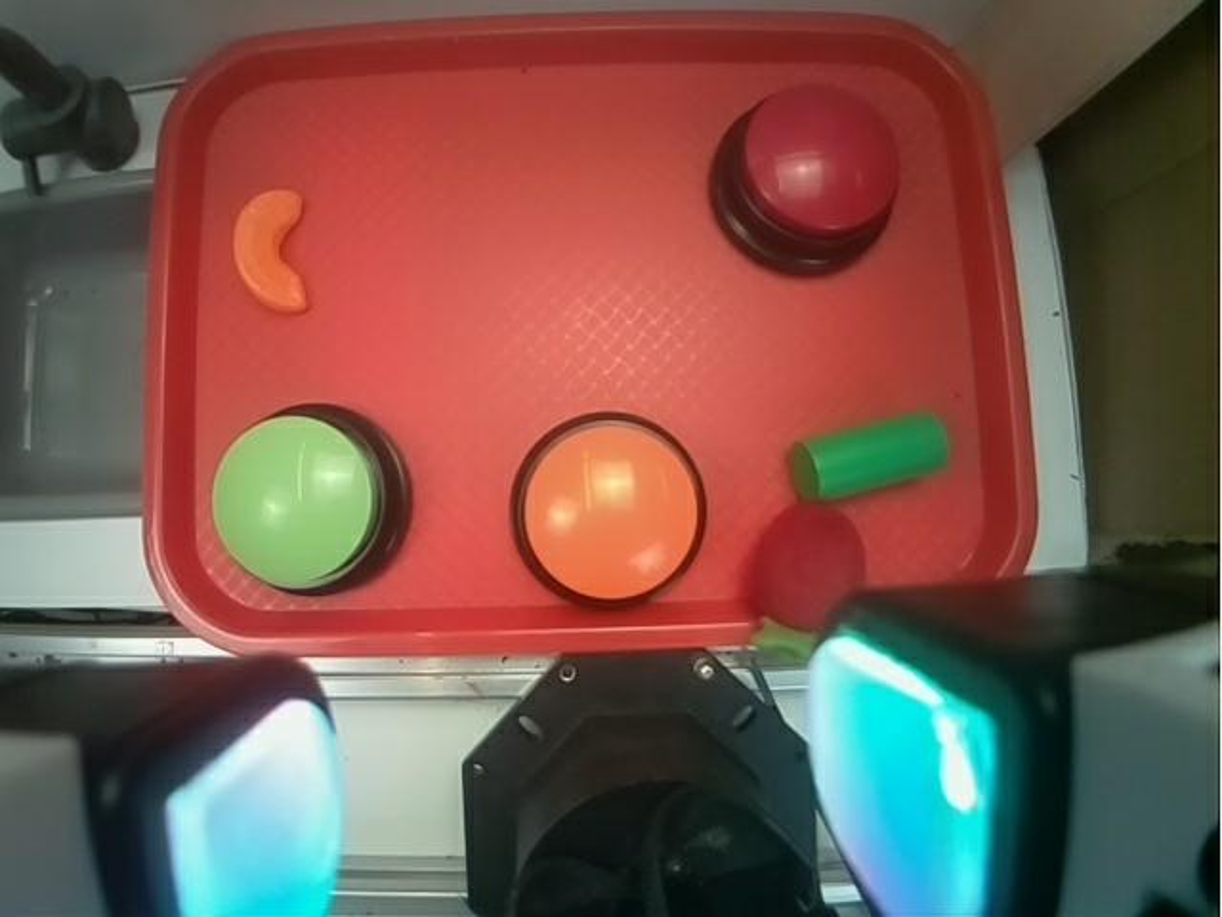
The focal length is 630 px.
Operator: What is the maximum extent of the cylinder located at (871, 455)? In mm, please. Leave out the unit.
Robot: 72
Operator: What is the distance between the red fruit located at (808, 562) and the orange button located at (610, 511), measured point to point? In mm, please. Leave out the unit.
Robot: 87
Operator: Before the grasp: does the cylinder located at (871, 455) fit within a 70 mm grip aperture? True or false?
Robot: True.
